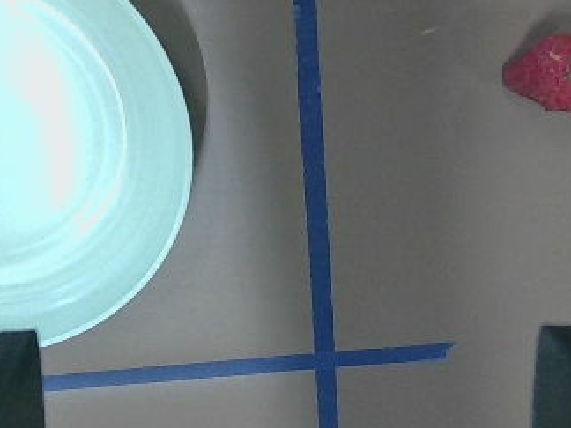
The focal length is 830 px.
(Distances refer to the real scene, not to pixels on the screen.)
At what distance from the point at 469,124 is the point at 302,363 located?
5.70 inches

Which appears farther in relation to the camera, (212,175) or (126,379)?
(126,379)

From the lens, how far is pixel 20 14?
31.9 cm

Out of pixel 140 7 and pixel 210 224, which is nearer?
pixel 140 7

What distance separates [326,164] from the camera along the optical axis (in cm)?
36.6

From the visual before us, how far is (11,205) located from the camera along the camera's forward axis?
359 millimetres

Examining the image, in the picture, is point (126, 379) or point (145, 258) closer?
point (145, 258)

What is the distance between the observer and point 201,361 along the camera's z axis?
413 millimetres

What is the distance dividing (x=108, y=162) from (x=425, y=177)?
14.0 cm

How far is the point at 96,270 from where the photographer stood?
0.367 meters

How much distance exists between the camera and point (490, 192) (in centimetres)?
37.9

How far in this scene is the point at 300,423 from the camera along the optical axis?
43.5 cm

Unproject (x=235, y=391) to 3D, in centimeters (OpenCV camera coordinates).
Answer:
(-2.6, 8.9, 42.3)

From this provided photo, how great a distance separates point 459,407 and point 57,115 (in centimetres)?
25.0

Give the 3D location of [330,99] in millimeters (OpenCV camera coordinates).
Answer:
(19, -49, 352)

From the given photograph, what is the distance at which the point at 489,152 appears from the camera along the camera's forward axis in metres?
0.369

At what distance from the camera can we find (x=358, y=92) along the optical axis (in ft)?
1.152

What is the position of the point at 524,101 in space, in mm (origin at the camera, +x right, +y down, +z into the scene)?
(102, -49, 358)

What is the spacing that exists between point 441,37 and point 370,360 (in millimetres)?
165

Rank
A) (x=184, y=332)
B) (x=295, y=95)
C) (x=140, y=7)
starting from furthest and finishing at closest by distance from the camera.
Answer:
(x=184, y=332) > (x=295, y=95) > (x=140, y=7)

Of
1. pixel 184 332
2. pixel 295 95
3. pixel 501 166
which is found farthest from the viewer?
pixel 184 332

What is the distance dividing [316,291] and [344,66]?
11.2 cm

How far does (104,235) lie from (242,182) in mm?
65
